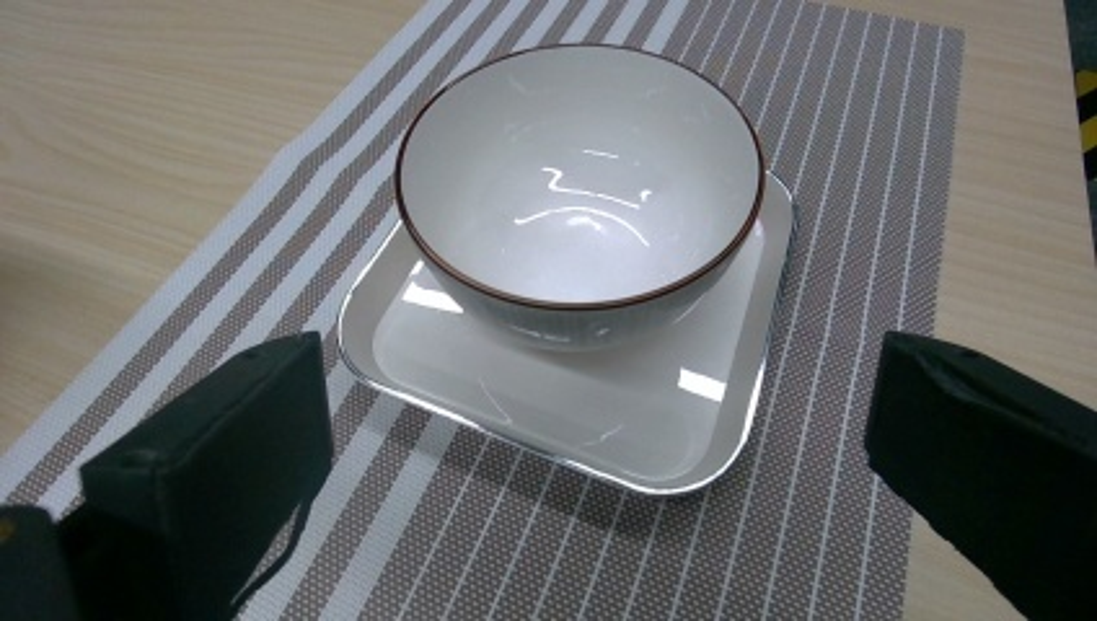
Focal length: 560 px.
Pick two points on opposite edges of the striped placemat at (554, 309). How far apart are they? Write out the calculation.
True span ≈ 32.5 cm
Edges: (143, 309), (932, 309)
Apparent span = 932 − 143 = 789 px
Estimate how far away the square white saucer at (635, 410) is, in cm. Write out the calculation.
True span ≈ 14.5 cm
Edges: (368, 383), (770, 327)
Apparent span = √((770 − 368)² + (383 − 327)²) = 406 px
Distance = focal length × true span / apparent span = 560 × 14.5 / 406 = 20.0 cm
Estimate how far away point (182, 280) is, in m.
0.244
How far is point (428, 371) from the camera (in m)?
0.214
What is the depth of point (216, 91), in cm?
31.1
